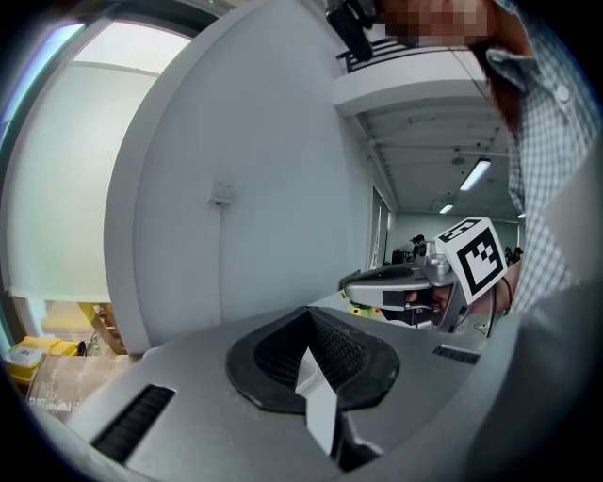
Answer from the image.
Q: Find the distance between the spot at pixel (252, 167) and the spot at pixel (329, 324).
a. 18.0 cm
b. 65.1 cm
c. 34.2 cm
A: b.
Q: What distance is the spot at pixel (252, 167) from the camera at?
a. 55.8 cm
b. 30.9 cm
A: a.
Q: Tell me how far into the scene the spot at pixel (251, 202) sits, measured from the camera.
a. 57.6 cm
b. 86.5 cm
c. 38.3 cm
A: a.
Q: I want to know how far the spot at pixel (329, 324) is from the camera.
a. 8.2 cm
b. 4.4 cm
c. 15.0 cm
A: a.
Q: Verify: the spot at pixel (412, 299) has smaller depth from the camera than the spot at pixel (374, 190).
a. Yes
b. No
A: a.
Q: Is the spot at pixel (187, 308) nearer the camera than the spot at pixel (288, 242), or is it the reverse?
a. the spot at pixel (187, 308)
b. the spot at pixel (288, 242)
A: a.
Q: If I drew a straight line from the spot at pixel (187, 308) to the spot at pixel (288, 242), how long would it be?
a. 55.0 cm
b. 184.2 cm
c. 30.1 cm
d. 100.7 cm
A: a.
